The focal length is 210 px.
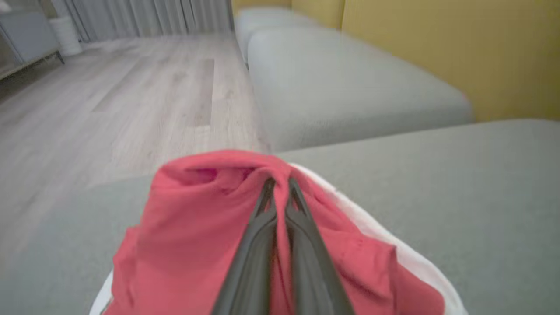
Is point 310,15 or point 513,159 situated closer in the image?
point 513,159

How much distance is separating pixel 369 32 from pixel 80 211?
132.5 centimetres

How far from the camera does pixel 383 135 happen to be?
54.5 centimetres

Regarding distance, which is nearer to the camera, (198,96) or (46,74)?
(198,96)

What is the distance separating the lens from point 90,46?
7.970ft

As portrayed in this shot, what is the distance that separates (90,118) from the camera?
117.1 cm

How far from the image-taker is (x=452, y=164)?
322 mm

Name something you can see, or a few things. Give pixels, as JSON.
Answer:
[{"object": "red cloth", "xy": [197, 227]}]

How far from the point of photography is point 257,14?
69.22 inches

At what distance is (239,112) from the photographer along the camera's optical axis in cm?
120.4

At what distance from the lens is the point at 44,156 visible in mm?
926

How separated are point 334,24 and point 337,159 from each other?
1426mm

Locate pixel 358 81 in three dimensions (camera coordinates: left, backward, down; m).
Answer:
(-0.225, -0.607, -0.246)

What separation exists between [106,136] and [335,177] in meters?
1.212

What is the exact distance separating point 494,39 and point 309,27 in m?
0.949

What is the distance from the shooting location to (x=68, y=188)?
2.586ft

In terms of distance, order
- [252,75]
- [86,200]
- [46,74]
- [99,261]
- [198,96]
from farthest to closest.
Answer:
[46,74] → [198,96] → [252,75] → [86,200] → [99,261]

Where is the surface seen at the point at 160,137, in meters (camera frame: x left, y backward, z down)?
(0.581, -1.030, -0.146)
